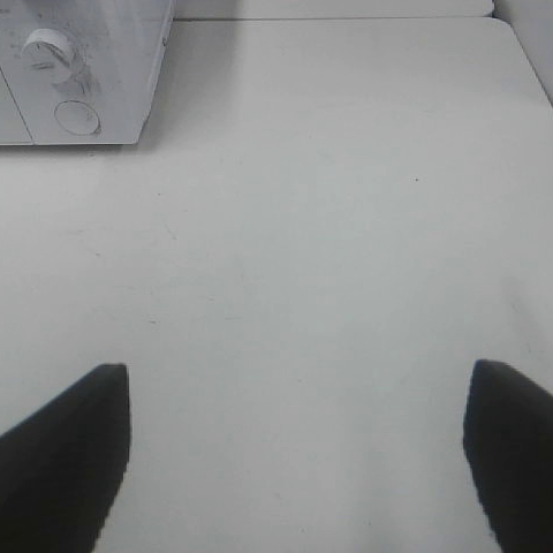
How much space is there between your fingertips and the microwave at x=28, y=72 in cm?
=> About 43.5 cm
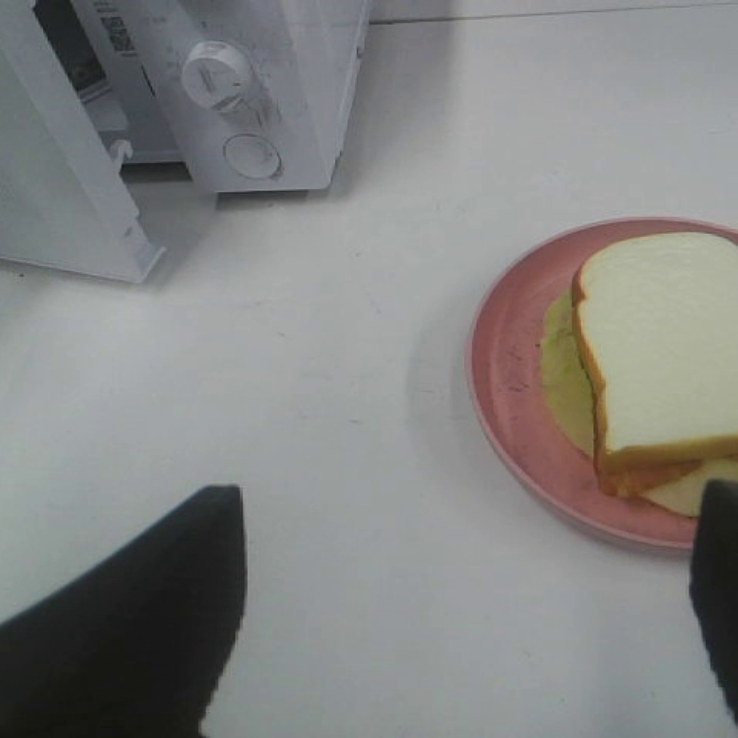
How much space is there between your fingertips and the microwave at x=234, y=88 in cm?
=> About 39.2 cm
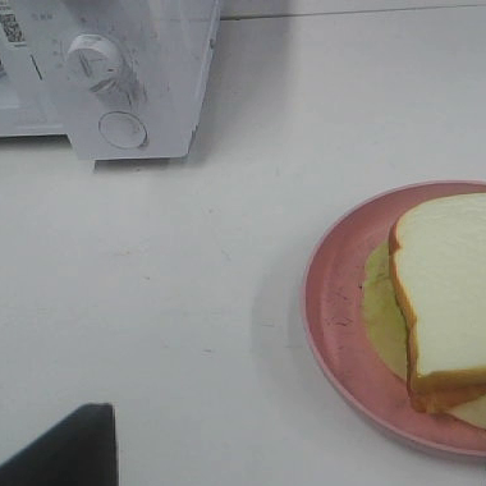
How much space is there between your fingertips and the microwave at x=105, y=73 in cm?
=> About 39.3 cm
